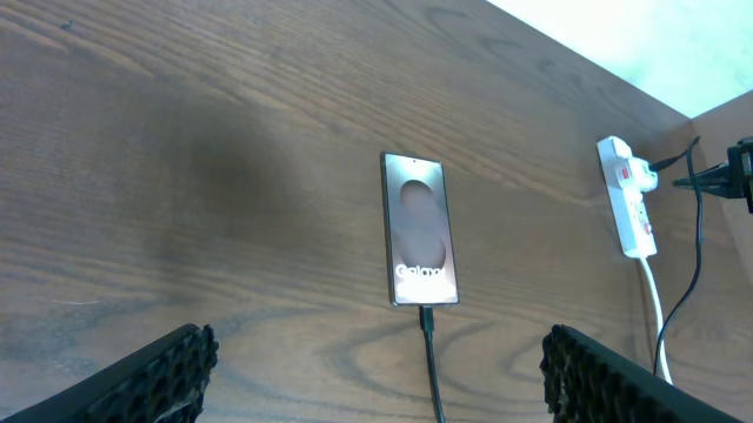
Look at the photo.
Does the phone fall short of being as close to the camera as the white adapter?
No
Which way, right or left in the camera's view, would the phone move if kicked on the side turned away from the white adapter?
Right
Hit the white adapter sideways toward the nearest side edge of the frame. Which way is that, left or right?
Right
Measuring in pixels up from the bottom edge of the photo, is the phone at a greater height than the white adapter?
No
In the OpenGL convention, where the camera looks down the negative z axis, which object has the more negative z value, the phone or the white adapter?
The white adapter
